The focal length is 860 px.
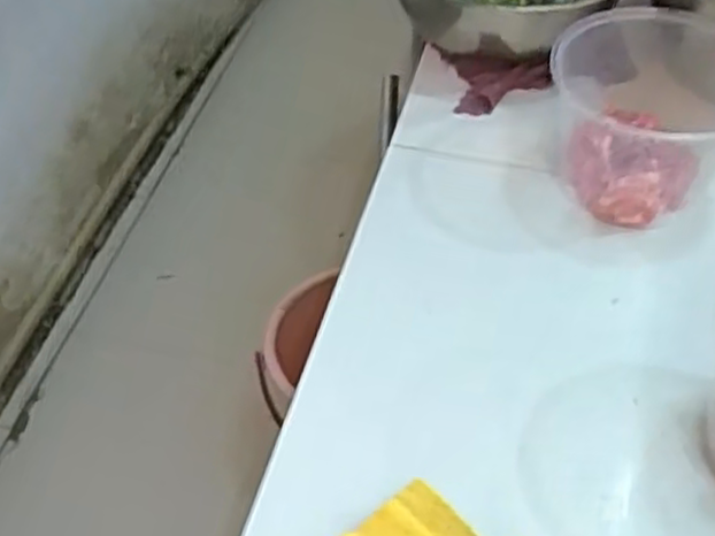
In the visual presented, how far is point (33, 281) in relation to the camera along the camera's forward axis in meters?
1.584

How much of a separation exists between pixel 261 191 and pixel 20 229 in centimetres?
43.7

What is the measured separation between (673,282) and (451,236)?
0.183 meters

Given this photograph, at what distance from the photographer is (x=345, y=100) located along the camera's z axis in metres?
1.546

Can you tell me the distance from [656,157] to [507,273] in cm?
17.9

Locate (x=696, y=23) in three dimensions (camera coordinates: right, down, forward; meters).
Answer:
(0.297, -0.210, 0.775)

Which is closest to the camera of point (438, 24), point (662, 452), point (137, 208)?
point (662, 452)

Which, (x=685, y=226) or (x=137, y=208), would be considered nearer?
(x=685, y=226)

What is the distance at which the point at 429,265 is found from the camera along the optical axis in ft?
2.313

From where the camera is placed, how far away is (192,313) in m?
1.727

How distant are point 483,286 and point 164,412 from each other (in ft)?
3.558

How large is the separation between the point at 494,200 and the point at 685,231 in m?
0.163

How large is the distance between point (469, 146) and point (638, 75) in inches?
7.28

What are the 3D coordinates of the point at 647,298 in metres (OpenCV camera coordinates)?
(0.226, 0.024, 0.661)

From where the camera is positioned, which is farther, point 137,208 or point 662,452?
point 137,208

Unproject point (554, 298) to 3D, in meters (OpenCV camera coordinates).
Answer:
(0.153, 0.024, 0.662)

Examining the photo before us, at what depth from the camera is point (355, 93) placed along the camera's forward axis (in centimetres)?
151.3

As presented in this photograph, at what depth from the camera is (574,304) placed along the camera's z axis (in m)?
0.655

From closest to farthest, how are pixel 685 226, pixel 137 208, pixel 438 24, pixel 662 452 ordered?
pixel 662 452 → pixel 685 226 → pixel 438 24 → pixel 137 208

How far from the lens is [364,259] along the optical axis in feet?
2.370

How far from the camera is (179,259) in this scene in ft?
5.850

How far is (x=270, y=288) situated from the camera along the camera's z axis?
166.0 centimetres
